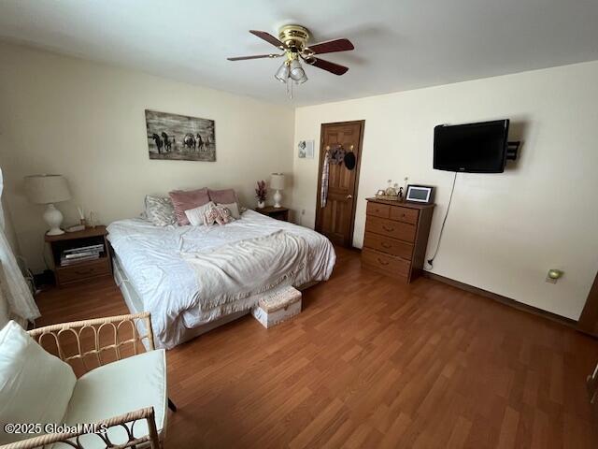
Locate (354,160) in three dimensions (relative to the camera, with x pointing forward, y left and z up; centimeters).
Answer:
(371, -85, 98)

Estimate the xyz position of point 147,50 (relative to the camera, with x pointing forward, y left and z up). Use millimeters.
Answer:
(2201, 1382, 1578)

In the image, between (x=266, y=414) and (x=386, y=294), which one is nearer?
(x=266, y=414)

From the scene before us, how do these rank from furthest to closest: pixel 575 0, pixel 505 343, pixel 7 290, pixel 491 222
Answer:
pixel 491 222 > pixel 505 343 > pixel 7 290 > pixel 575 0

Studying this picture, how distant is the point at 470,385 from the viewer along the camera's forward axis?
1621mm

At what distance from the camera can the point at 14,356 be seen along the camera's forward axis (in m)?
0.85

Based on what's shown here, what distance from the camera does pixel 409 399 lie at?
59.3 inches

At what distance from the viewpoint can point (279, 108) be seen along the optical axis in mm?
4242

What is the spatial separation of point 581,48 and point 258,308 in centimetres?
319

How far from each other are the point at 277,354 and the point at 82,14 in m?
2.75

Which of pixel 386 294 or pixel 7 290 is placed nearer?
pixel 7 290

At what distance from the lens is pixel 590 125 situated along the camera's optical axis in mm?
2033

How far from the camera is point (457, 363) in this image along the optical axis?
1.80 metres

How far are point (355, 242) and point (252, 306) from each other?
2324mm

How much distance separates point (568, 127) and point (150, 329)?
3.51 meters

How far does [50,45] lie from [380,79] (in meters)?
3.18

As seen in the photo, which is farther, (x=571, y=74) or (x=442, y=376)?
(x=571, y=74)

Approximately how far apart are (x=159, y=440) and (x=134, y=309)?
1.51m

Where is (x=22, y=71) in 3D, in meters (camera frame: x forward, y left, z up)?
(2.26, 2.59, 1.43)

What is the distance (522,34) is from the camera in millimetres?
1637

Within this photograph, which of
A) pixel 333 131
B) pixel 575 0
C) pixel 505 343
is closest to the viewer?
pixel 575 0

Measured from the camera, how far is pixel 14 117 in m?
2.29

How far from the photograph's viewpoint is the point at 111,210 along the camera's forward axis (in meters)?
2.93
